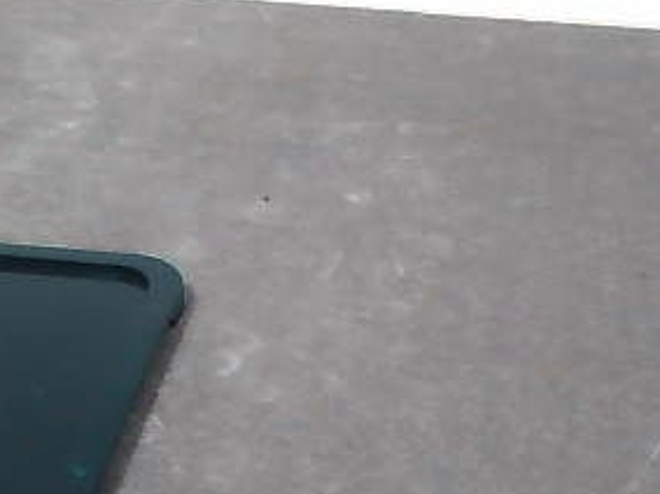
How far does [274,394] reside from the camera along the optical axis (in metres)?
0.34

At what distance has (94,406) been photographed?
32.4 cm

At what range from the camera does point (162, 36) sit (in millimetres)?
646

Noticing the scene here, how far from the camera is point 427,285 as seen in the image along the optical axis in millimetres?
407

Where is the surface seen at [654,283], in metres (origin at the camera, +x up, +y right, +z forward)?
(-0.014, 0.126, 0.415)

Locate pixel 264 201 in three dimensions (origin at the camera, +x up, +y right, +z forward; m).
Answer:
(0.020, -0.029, 0.463)

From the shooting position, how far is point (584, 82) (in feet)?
2.00

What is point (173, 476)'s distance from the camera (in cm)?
30.4

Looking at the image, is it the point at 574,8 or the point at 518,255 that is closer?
the point at 518,255

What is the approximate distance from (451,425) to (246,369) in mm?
72

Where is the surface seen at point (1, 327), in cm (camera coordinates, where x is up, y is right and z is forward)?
(-2.8, -11.4, 36.1)

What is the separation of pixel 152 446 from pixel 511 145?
0.28 m

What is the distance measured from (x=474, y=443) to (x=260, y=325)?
9.4 cm

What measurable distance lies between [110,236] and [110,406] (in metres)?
0.12

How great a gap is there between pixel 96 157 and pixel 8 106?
0.08 metres

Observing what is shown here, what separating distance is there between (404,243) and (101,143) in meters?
0.17

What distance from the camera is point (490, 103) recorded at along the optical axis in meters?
0.57

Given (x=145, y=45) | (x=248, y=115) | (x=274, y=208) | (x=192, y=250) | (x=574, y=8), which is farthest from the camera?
(x=574, y=8)

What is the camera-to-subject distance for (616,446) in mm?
326

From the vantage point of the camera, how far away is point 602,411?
1.122 feet

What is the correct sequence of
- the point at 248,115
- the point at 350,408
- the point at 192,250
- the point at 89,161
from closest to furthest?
the point at 350,408, the point at 192,250, the point at 89,161, the point at 248,115

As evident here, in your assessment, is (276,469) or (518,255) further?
(518,255)

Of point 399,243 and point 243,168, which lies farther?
point 243,168
